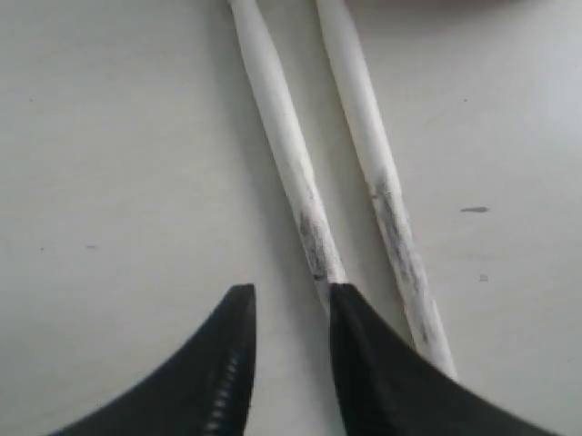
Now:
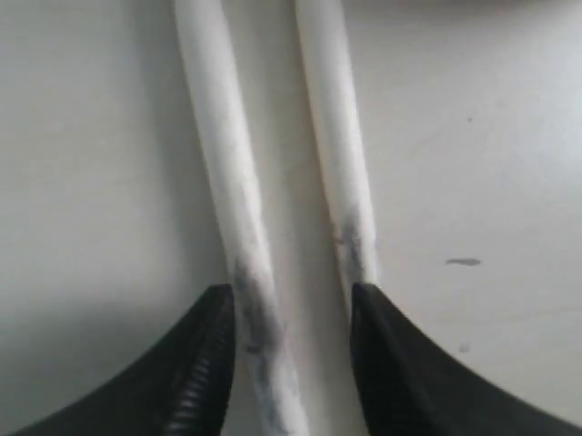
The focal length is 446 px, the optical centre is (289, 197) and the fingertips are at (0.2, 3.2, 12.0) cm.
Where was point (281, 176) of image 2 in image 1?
[326, 151]
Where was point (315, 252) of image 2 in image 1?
[357, 205]
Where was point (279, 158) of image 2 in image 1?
[323, 139]
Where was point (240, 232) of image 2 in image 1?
[301, 192]
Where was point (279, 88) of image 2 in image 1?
[317, 90]
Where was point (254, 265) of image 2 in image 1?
[314, 215]
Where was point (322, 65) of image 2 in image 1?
[346, 70]
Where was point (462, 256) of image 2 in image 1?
[473, 205]
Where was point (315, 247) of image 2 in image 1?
[356, 201]
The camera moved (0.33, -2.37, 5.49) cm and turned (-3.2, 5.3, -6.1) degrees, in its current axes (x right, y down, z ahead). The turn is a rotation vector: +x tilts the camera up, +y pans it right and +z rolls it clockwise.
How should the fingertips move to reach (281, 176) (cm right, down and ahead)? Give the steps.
Match in image 1: (326, 151)
Lens distortion: small
With the camera's turn undone = (326, 151) rotated by (3.2, -5.3, 6.1) degrees = (291, 128)
Parallax in y = 128 - 176 = -48 px
Pixels from centre = 128 - 197 = -69 px
Depth = (focal length * move down - pixels from centre * move ahead) / parallax = (446 * (-2.37) - (-69) * 5.49) / (-48) = (-1057.02 - (-378.81)) / (-48) = -678.21 / (-48) = 14.1 cm
Right of the camera = (x - centre x) * depth / focal length = (281 - 289) * 14.1 / 446 = -0.3 cm
Down from the camera = (y - centre y) * depth / focal length = (176 - 197) * 14.1 / 446 = -0.7 cm
From the fingertips = (right, down, depth) - fingertips = (-0.3, -0.7, 14.1) - (0.2, 3.2, 12.0) = (-0.5, -3.9, 2.1) cm
Would the fingertips close on that exact spot? no
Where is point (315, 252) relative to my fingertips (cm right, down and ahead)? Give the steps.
Match in image 1: (357, 205)
Lens distortion: small
With the camera's turn undone = (357, 205) rotated by (3.2, -5.3, 6.1) degrees = (315, 185)
Parallax in y = 185 - 252 = -67 px
Pixels from centre = 185 - 197 = -12 px
Depth = (focal length * move down - pixels from centre * move ahead) / parallax = (446 * (-2.37) - (-12) * 5.49) / (-67) = (-1057.02 - (-65.88)) / (-67) = -991.14 / (-67) = 14.8 cm
Right of the camera = (x - centre x) * depth / focal length = (315 - 289) * 14.8 / 446 = 0.9 cm
Down from the camera = (y - centre y) * depth / focal length = (252 - 197) * 14.8 / 446 = 1.8 cm
From the fingertips = (right, down, depth) - fingertips = (0.9, 1.8, 14.8) - (0.2, 3.2, 12.0) = (0.7, -1.4, 2.8) cm
Would the fingertips close on that exact spot? no
